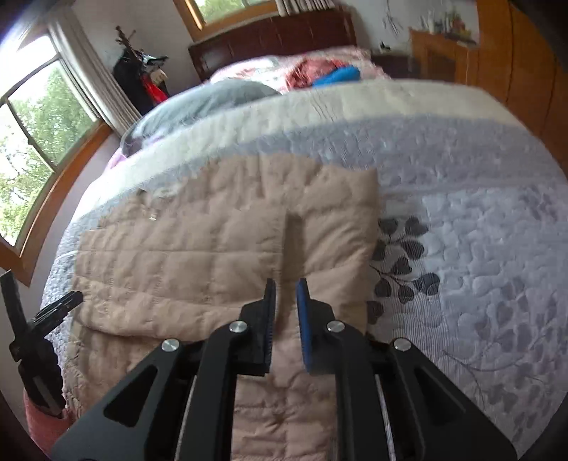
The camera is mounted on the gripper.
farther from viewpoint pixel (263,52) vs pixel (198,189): pixel (263,52)
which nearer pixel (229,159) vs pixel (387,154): pixel (387,154)
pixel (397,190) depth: 0.217 meters
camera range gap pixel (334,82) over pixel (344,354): 0.979 meters
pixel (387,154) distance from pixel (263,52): 2.388 meters
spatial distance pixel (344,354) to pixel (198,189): 0.290 meters
